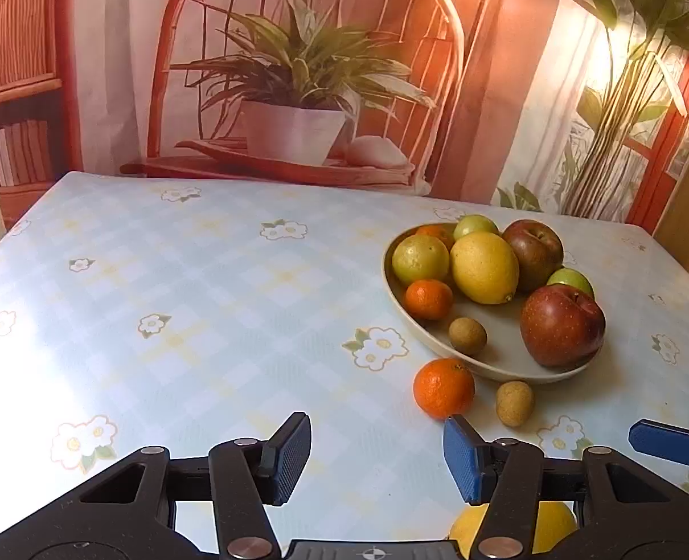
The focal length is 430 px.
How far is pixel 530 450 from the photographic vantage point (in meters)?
0.090

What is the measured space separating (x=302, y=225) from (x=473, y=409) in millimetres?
239

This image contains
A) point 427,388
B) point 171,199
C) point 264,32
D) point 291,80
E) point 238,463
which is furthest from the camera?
point 291,80

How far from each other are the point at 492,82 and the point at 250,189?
361 mm

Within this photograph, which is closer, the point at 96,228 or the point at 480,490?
the point at 480,490

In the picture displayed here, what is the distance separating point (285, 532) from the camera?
185mm

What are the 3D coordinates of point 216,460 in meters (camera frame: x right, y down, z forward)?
(-0.030, 0.041, 0.090)

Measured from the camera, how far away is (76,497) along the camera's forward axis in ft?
0.211

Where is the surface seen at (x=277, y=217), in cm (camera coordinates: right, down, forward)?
(-6.8, -6.3, 42.1)

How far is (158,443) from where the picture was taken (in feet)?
0.698

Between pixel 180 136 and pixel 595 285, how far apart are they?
1.854 feet

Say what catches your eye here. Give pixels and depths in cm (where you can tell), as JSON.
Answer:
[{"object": "beige bowl", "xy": [443, 344]}, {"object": "brown fruit", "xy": [515, 402], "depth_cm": 24.2}, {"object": "table", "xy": [167, 301], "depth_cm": 30.4}]

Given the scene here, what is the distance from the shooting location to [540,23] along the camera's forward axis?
466 millimetres

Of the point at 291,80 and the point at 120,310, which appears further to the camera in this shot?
the point at 291,80

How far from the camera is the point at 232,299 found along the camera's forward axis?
31.6cm

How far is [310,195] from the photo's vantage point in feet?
1.542

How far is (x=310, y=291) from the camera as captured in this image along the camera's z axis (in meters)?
0.336

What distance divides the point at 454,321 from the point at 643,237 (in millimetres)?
490
